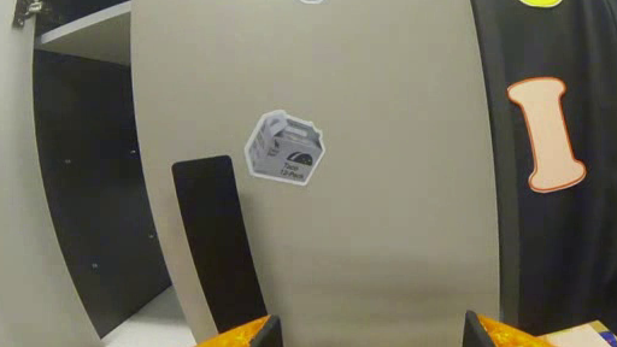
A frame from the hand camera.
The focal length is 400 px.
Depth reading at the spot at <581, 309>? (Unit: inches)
approx. 30.1 in

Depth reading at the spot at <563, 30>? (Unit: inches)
approx. 31.0 in

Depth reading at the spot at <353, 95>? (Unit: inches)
approx. 10.5 in

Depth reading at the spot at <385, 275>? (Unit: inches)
approx. 11.3 in

